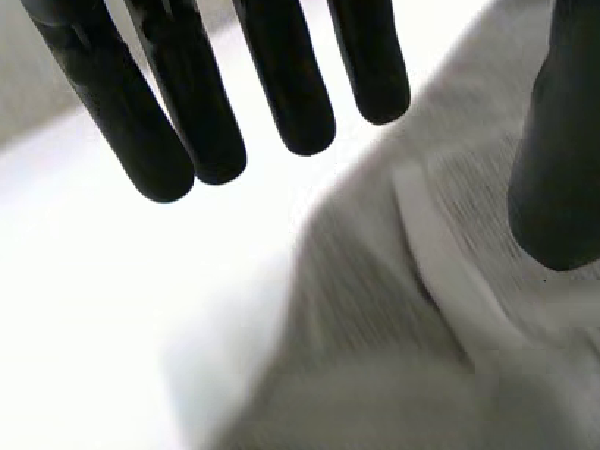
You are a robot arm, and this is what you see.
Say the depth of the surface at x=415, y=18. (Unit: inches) It's about 19.3 in away.
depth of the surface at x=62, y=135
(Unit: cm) The camera is 61.7 cm from the surface at x=62, y=135.
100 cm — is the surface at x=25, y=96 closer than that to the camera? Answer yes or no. yes
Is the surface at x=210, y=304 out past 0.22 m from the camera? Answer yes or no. yes
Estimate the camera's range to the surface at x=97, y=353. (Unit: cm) It's about 29.8 cm away.
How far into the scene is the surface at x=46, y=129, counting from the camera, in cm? Estimated at 66.1 cm.
